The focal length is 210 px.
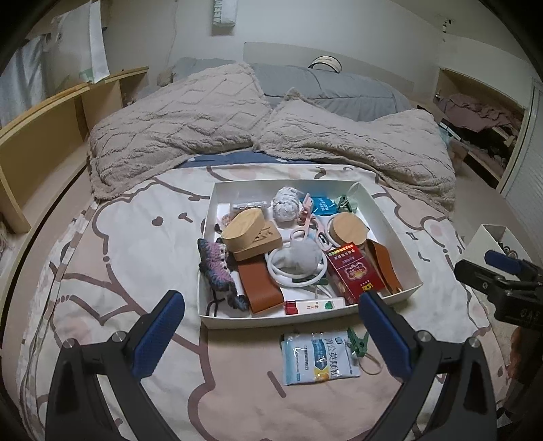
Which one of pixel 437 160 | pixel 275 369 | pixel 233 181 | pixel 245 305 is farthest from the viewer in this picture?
pixel 437 160

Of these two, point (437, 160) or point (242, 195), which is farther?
point (437, 160)

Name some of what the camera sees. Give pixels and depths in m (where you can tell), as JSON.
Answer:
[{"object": "white shallow box", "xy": [378, 222], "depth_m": 0.364}, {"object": "wooden shelf", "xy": [44, 135]}, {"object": "green clip", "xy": [357, 343], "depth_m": 0.218}, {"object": "blue-white sachet", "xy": [317, 356], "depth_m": 0.215}, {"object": "rubber band", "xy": [371, 363]}, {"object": "red carton", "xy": [353, 273], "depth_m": 0.268}]

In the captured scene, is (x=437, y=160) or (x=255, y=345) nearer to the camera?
(x=255, y=345)

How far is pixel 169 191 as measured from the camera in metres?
0.422

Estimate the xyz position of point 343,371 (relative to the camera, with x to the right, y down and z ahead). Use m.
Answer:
(0.089, 0.168, 0.201)

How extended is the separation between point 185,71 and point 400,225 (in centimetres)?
90.7

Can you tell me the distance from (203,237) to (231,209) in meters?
0.090

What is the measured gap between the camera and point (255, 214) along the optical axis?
32.8 centimetres

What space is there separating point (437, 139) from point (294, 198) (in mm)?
591

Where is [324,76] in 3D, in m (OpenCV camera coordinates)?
(0.246, -0.700, 0.717)

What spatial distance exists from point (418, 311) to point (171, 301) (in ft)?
1.145

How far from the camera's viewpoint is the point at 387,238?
335 mm

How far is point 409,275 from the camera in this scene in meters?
0.273

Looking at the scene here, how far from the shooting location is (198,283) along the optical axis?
23.5 centimetres

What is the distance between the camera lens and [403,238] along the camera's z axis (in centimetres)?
37.3

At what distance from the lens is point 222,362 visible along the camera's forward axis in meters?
0.211

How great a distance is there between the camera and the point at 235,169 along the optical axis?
0.486 metres
